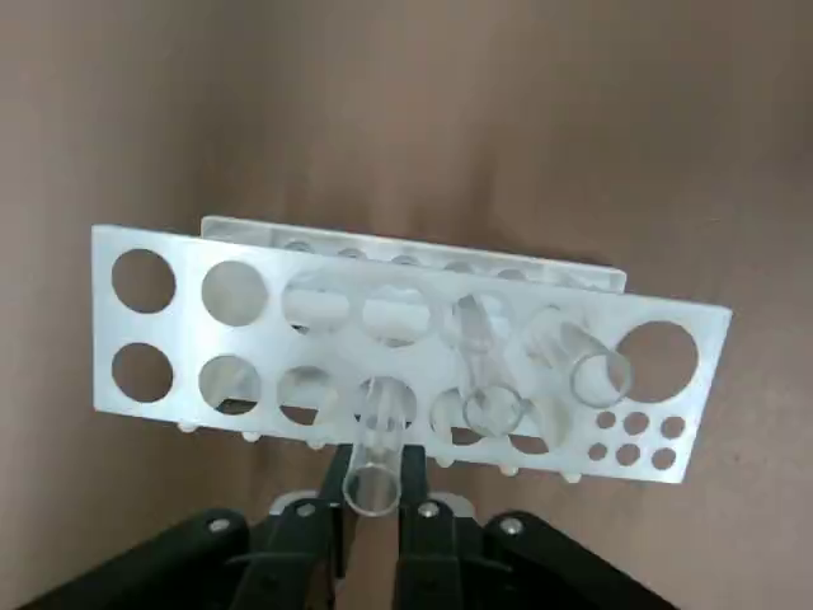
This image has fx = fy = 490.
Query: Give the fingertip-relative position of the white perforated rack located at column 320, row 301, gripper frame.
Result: left by 0.024 m; up by 0.051 m; forward by 0.028 m
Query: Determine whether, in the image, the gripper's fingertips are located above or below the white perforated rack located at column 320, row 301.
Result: below
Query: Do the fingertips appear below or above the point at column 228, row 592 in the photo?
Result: above
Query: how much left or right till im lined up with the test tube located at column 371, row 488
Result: left by 0.001 m
